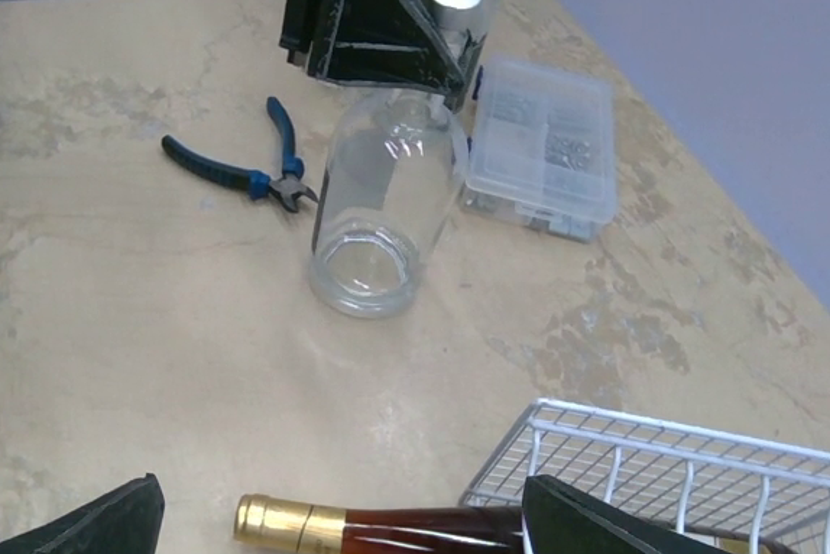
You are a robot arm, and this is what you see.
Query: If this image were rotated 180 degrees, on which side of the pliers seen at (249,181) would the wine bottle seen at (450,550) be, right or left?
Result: left
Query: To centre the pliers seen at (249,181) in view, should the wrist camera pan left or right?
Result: left
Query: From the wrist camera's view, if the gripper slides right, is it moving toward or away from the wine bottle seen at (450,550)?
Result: toward
